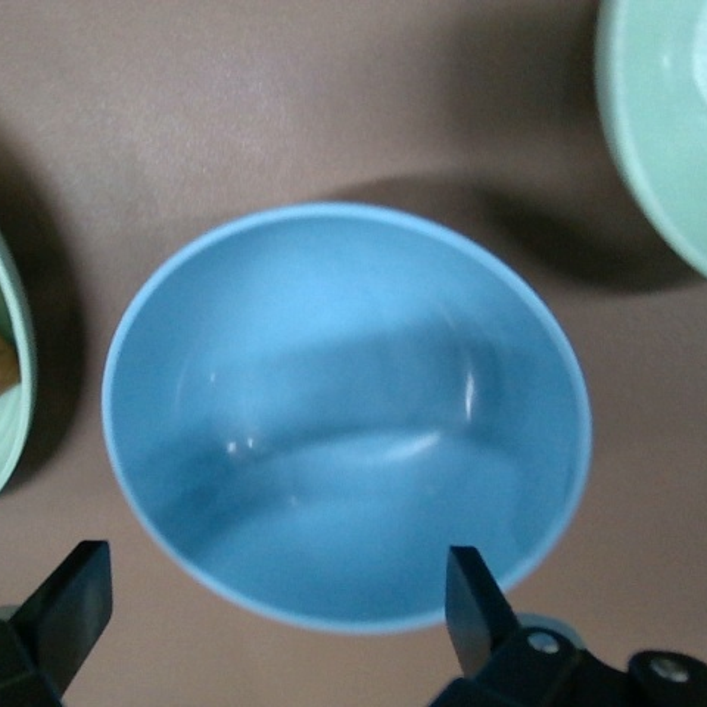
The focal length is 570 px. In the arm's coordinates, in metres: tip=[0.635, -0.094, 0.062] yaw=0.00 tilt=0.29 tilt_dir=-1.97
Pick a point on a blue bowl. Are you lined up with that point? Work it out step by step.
Blue bowl: pixel (346, 414)
Where the gripper would land: (302, 483)
Error right in the image ≈ 0.016 m
Error up in the image ≈ 0.024 m
Image right, in the arm's axes = (cos(yaw), sin(yaw)) = (cos(0.00), sin(0.00)) = (1.000, 0.000)
Image up, in the arm's axes = (-sin(yaw), cos(yaw)) = (0.000, 1.000)
Move = error right · image right + error up · image up = 0.016 · (1.000, 0.000) + 0.024 · (0.000, 1.000) = (0.016, 0.024) m
Goal = tip + move = (0.635, -0.094) + (0.016, 0.024) = (0.651, -0.070) m
Distance to move = √(0.016² + 0.024²) = 0.029 m
Lined up (within 0.02 m)? 0.029 ≥ 0.02, so no
